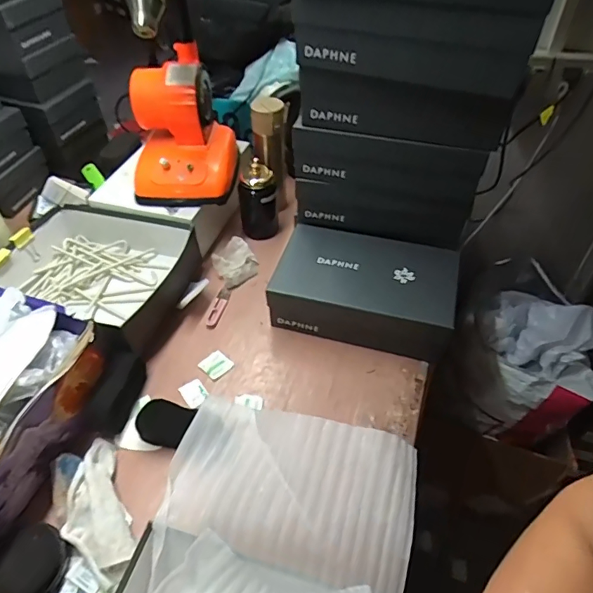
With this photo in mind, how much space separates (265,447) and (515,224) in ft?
2.766

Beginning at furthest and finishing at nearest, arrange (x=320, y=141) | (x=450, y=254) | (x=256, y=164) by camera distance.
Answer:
(x=256, y=164)
(x=450, y=254)
(x=320, y=141)

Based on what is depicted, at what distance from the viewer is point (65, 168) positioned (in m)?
1.100

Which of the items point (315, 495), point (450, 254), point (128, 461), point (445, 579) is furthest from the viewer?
point (445, 579)

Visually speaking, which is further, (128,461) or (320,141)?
(320,141)

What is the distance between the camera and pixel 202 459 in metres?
0.574

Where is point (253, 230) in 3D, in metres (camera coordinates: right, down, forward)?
(-0.097, -0.152, 1.082)

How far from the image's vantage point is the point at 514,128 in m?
0.927

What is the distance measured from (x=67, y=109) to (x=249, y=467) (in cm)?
91.1

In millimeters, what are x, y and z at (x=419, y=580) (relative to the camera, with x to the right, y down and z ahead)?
(320, 736, 1228)

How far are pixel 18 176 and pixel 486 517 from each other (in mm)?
1335

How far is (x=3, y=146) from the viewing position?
3.253ft

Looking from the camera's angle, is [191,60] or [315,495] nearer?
[315,495]

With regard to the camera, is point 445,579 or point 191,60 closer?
point 191,60

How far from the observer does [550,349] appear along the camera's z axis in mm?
861

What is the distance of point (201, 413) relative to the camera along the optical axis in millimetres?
622

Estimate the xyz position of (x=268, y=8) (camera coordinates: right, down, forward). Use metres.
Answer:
(-0.068, -0.684, 1.123)

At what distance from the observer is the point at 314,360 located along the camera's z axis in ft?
2.588

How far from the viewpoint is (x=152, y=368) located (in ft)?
2.550

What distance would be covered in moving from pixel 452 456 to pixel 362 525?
2.117 ft

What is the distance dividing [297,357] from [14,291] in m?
0.431

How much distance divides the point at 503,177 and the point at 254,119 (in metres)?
0.528

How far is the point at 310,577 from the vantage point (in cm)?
49.4
